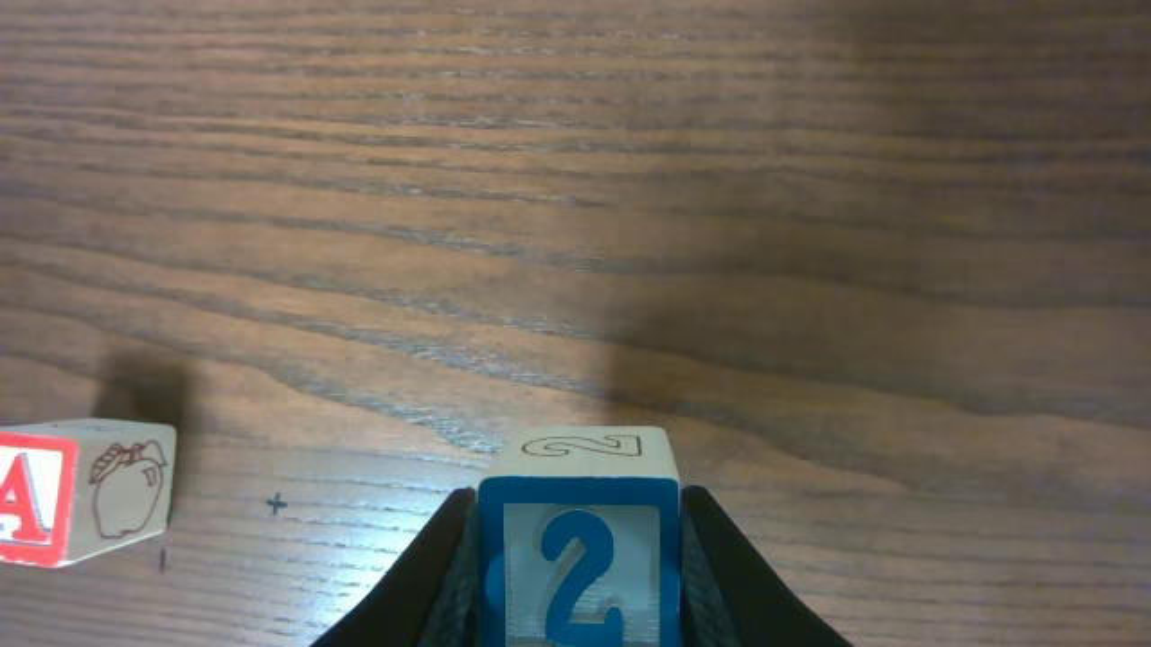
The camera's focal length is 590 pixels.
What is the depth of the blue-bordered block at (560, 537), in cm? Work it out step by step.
Actual size ≈ 2.8 cm
Opposite edges: (481, 537), (678, 537)
Apparent size = 678 − 481 = 197 px
Depth = focal length × actual size / apparent size = 590 × 2.8 / 197 = 8.4 cm
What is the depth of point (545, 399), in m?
0.154
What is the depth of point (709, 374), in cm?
14.9
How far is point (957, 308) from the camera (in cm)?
14.3
